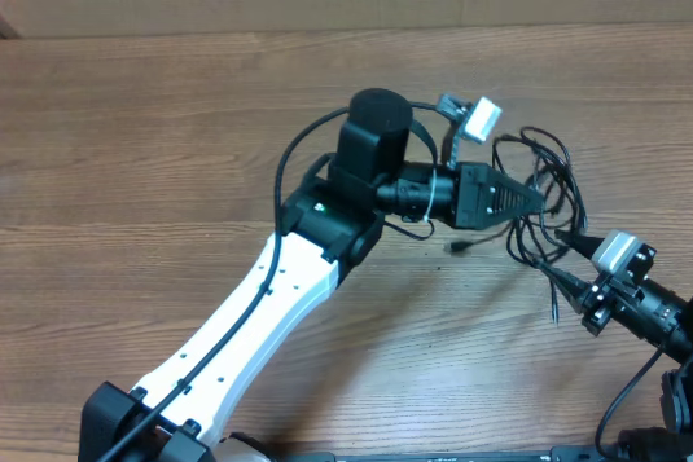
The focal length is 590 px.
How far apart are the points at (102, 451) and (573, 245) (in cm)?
49.3
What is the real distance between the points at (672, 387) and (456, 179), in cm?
28.3
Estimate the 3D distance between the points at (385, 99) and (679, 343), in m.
0.370
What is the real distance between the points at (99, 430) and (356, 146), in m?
0.285
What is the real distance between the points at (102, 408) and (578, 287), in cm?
44.4
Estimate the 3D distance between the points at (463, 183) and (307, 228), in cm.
15.2
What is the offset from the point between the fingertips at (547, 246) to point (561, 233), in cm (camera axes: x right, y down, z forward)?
1.3, -1.5, -1.1
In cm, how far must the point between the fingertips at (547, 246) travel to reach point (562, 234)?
2.3
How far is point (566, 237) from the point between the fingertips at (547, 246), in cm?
2.6
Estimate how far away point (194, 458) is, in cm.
39.0
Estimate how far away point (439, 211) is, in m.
0.585
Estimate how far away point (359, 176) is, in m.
0.527
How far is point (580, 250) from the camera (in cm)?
66.6
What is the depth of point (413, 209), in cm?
58.1
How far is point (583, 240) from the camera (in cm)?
64.0
